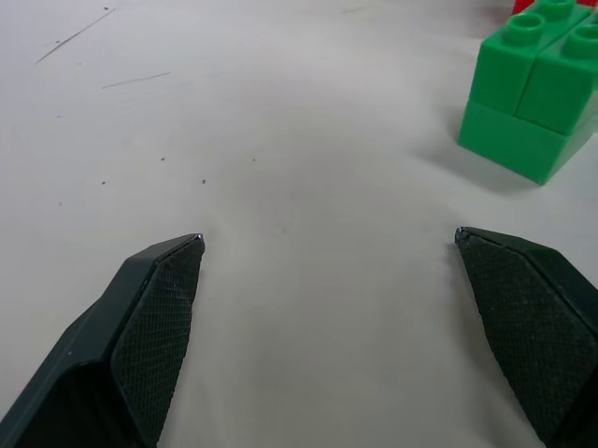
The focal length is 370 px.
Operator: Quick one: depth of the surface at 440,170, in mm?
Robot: roughly 122 millimetres
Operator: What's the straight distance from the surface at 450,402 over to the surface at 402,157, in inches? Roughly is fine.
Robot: roughly 3 inches
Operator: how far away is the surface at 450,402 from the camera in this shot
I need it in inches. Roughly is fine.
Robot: roughly 3 inches
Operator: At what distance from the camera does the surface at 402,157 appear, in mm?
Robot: roughly 128 millimetres
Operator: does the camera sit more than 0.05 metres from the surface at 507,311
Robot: yes
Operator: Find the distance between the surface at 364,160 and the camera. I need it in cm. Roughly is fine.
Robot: roughly 13 centimetres
